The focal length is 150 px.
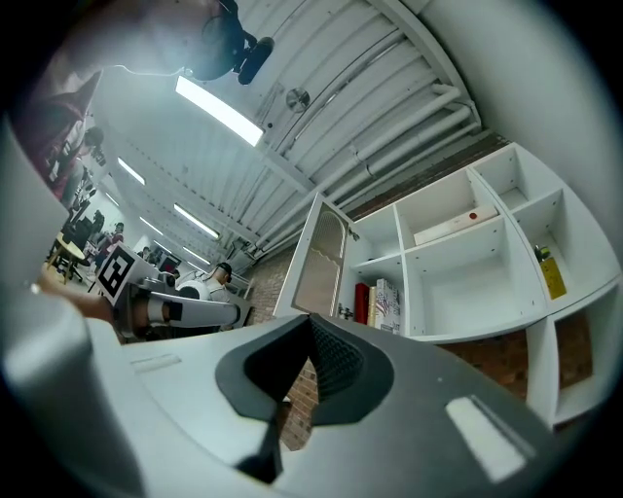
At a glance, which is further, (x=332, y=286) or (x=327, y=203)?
(x=327, y=203)

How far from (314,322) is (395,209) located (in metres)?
0.755

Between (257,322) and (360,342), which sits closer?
(360,342)

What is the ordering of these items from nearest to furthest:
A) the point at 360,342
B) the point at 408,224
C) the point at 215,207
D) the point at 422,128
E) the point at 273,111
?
the point at 360,342 < the point at 408,224 < the point at 422,128 < the point at 273,111 < the point at 215,207

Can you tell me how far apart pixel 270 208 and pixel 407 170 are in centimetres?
206.4

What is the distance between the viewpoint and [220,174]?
2019 mm

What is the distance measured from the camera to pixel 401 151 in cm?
94.1

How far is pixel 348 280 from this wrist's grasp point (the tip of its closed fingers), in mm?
619

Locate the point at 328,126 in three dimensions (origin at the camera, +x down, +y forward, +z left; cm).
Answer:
(-121.2, 126.1, -16.2)

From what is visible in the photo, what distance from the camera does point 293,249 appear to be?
229.5 centimetres

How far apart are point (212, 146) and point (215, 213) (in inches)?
57.82

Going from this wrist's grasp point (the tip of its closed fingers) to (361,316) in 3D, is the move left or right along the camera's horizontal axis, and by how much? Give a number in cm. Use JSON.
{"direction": "right", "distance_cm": 22.3}

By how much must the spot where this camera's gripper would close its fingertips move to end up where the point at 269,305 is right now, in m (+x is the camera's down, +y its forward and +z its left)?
(0.775, 1.770, 0.586)

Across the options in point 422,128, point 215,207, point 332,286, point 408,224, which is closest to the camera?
point 332,286

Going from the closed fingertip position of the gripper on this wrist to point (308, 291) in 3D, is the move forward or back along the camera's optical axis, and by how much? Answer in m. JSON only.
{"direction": "forward", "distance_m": 0.425}

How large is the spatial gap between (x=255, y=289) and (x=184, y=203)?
247.1cm

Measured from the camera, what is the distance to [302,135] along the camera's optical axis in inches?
54.66

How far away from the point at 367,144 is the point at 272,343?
1764 mm

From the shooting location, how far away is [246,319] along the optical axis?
2195 mm

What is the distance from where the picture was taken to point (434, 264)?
529 millimetres

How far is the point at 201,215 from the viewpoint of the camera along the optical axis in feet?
9.115

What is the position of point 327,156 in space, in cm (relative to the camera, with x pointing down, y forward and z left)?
(-101.5, 151.7, -16.9)

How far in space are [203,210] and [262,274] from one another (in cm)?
181.5

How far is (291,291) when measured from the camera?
0.490 metres

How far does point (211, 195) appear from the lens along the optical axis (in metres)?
2.446

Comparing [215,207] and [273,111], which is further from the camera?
[215,207]

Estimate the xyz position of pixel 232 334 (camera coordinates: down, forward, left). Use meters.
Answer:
(0.050, 0.069, 0.045)
